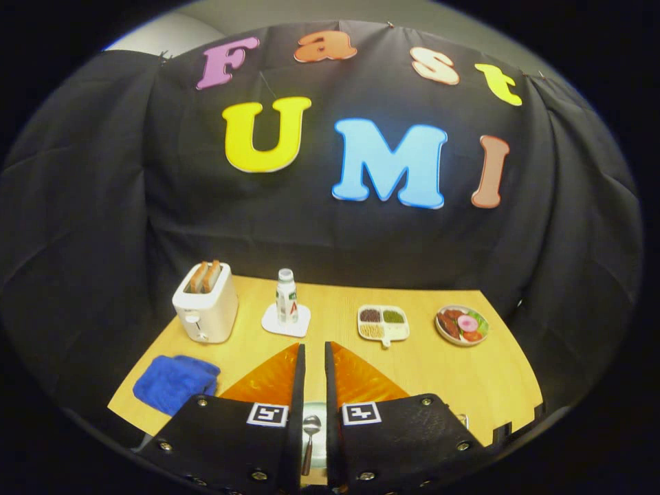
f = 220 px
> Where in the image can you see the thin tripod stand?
No thin tripod stand in this image.
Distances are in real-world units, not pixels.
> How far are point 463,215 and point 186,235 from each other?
About 0.995 meters.
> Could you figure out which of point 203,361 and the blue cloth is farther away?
Point 203,361.
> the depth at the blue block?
Not in the image.
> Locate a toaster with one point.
207,302
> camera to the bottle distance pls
About 0.499 meters.
